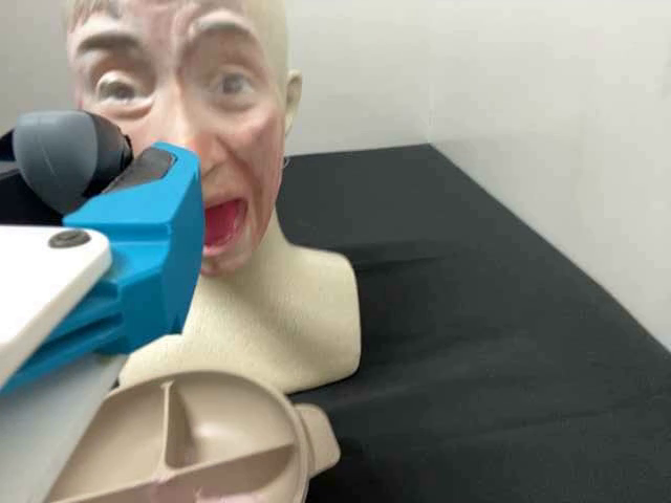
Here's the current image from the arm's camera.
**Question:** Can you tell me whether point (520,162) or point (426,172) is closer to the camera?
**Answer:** Point (520,162).

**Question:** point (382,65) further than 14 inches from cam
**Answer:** Yes.

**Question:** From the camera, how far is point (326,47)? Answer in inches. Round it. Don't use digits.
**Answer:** Thirty-five inches.

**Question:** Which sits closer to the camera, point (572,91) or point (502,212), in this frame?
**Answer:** Point (572,91).

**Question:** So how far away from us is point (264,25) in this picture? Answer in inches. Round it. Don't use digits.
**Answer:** Ten inches.

